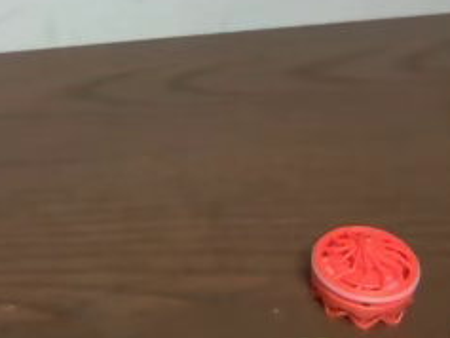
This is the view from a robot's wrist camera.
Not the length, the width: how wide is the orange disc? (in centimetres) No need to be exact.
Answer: 5cm
